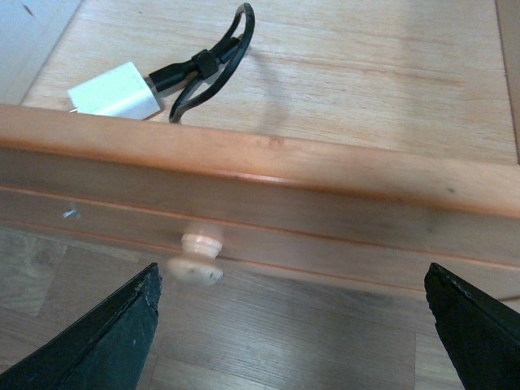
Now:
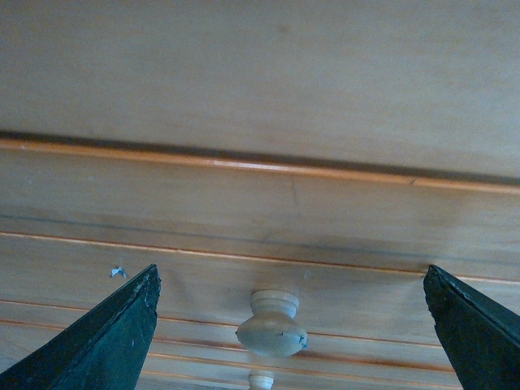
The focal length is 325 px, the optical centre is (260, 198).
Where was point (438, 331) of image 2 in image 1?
on the gripper
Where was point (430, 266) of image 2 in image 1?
on the gripper
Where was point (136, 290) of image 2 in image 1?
on the gripper
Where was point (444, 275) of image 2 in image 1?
on the gripper
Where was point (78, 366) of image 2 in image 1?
on the gripper
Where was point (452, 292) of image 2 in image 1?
on the gripper
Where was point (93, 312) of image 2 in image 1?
on the gripper
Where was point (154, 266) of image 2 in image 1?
on the gripper
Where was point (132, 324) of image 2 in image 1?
on the gripper
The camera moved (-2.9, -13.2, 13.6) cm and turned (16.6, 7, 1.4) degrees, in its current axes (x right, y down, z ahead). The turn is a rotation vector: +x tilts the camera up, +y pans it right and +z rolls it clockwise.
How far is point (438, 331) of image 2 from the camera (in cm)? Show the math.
In image 1: it moves with the camera, so can't triangulate
Estimated depth ≈ 9.3 cm
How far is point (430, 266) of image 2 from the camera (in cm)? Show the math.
In image 1: it moves with the camera, so can't triangulate
Estimated depth ≈ 9.7 cm
